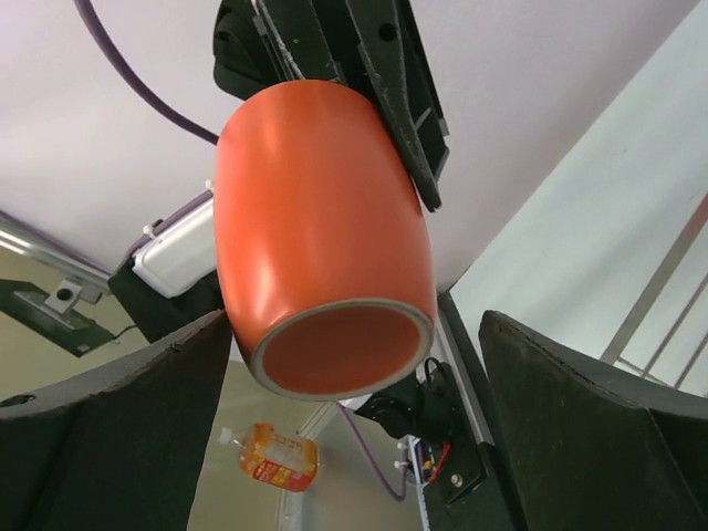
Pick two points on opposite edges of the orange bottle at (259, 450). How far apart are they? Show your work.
Real span ≈ 20.5 cm
Opposite edges: (220, 435), (316, 472)
Span in the image = √((316 - 220)² + (472 - 435)²) = 103 px
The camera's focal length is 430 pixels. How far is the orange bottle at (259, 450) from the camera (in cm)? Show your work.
Depth = focal length · real span / span in the image = 430 · 20.5 / 103 = 85.6 cm
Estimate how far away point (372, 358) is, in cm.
14.7
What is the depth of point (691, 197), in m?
0.440
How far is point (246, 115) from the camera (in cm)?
16.1
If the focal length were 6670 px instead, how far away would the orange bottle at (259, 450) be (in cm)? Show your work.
Depth = focal length · real span / span in the image = 6670 · 20.5 / 103 = 1327.5 cm
